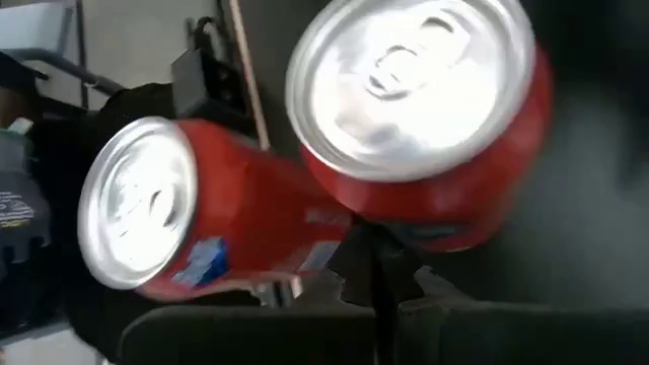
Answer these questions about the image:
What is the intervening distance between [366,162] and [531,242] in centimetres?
12.8

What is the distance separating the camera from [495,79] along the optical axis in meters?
0.069

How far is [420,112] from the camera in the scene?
0.238 ft

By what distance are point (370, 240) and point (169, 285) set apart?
0.197ft

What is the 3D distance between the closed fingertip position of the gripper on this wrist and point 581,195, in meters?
0.120

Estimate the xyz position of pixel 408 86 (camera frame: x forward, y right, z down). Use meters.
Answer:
(0.074, 0.018, -0.022)

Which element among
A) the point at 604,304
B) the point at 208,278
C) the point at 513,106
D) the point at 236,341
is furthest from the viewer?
the point at 604,304

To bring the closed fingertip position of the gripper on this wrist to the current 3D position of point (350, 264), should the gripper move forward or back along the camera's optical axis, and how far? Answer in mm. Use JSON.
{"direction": "back", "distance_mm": 34}

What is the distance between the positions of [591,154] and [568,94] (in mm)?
33

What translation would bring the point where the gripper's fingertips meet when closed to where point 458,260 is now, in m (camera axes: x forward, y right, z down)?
(0.062, 0.058, 0.021)

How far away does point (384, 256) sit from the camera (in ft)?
0.265

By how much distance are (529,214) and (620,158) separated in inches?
1.81

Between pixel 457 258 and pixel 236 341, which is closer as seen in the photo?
pixel 236 341

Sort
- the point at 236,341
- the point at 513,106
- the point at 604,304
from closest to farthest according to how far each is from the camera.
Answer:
the point at 236,341, the point at 513,106, the point at 604,304

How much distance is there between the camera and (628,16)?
0.161 m

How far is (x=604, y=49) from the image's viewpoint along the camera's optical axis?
163 millimetres

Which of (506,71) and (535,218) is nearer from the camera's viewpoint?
(506,71)

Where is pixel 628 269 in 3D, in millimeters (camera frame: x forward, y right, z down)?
(143, 132, 38)

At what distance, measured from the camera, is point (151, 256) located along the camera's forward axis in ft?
0.306

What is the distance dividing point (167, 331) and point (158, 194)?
0.072 m

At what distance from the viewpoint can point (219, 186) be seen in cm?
9.9

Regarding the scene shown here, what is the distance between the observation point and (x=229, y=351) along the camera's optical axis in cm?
3.5

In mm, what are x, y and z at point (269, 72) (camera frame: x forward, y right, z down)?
(251, -45, -85)

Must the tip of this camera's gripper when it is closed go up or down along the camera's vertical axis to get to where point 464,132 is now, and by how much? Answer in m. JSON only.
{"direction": "up", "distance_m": 0.029}

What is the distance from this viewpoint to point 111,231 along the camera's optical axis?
3.91 inches

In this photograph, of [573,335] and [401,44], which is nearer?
[573,335]

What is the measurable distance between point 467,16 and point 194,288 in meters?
0.102
